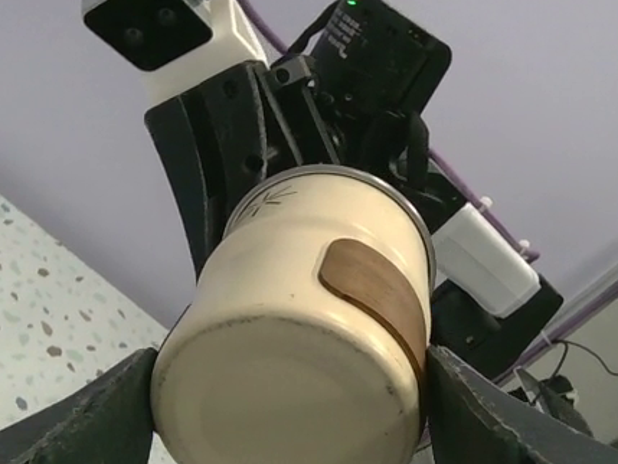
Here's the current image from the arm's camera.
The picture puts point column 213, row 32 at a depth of 9.9 inches.
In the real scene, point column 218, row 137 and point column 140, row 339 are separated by 25.3 inches, point to point.
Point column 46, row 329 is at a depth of 26.8 inches.
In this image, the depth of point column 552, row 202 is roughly 33.0 inches.
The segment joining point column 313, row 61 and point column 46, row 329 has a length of 21.1 inches.
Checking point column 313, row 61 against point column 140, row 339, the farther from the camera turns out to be point column 140, row 339.
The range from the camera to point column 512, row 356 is 21.5 inches.
